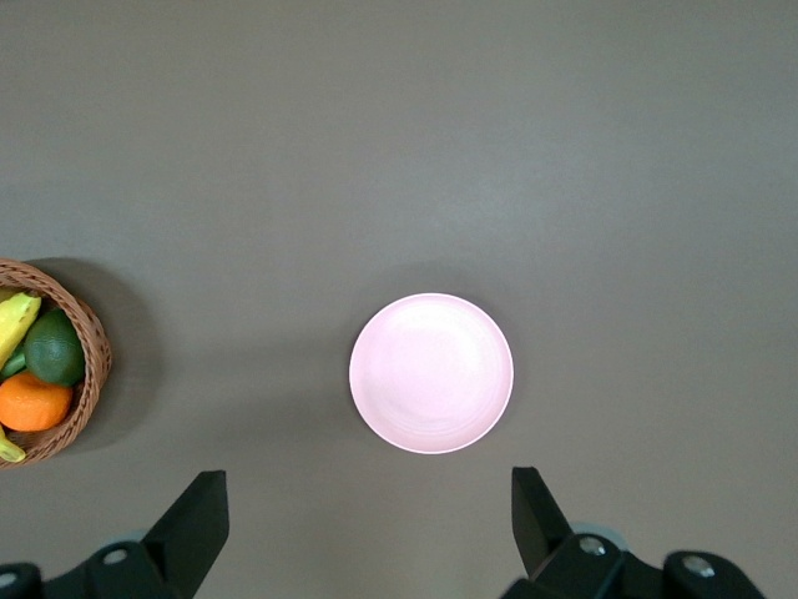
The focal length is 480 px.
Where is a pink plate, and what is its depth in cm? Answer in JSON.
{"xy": [430, 367], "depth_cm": 59.9}
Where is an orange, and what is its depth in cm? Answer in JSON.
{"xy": [34, 404], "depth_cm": 54.2}
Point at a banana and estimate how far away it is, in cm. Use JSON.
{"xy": [20, 308], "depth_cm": 53.2}
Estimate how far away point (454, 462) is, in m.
0.61
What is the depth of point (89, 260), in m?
0.60
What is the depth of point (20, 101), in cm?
58.6
